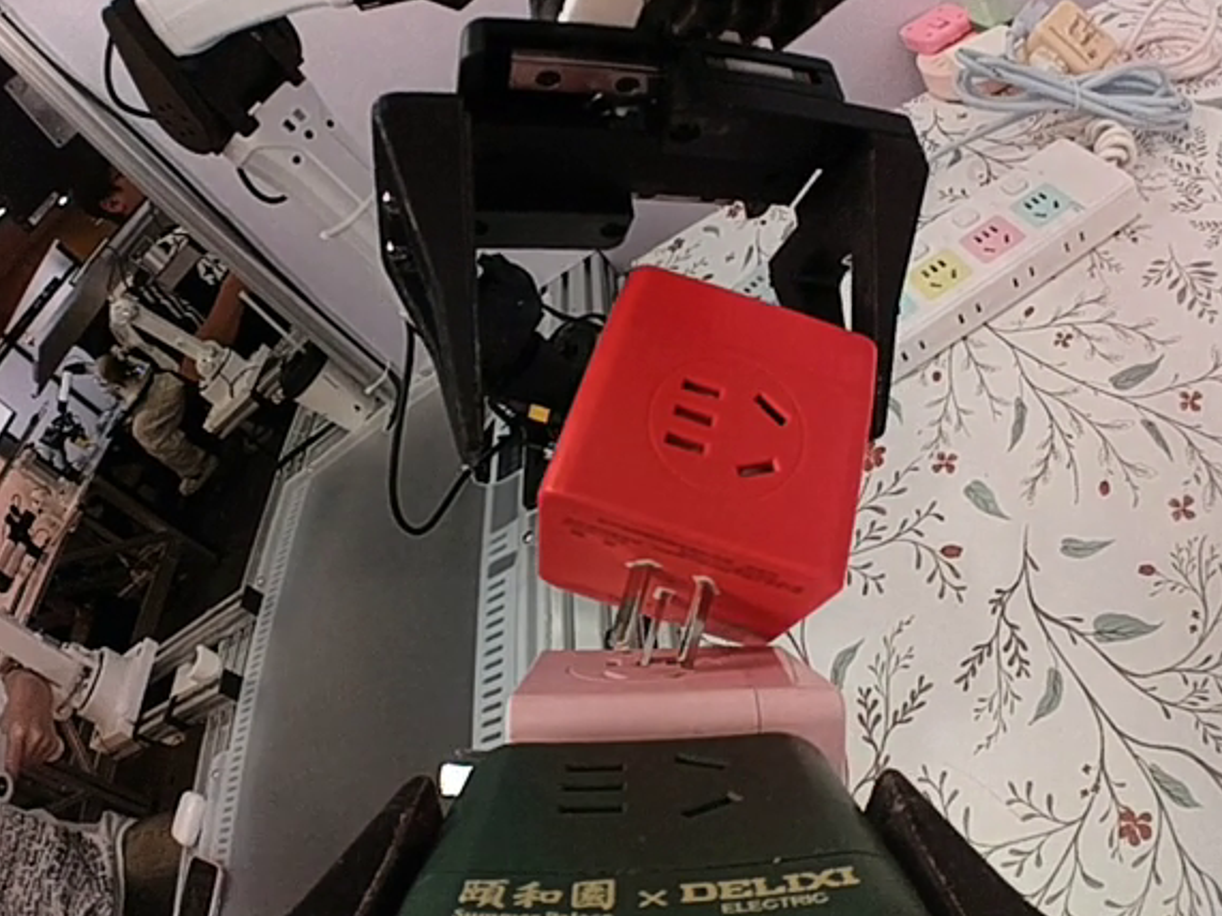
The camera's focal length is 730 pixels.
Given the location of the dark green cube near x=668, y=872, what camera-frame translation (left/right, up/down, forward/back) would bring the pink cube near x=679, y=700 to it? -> Left 0.3 centimetres, down 0.1 centimetres, back 5.0 centimetres
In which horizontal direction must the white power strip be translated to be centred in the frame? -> Left
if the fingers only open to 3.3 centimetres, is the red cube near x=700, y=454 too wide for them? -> Yes
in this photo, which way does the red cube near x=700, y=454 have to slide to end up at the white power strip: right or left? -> Right
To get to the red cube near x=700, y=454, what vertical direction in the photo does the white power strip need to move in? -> Down
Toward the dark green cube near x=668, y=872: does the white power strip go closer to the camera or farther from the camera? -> Closer
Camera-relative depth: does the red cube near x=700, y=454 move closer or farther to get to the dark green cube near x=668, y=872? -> Closer
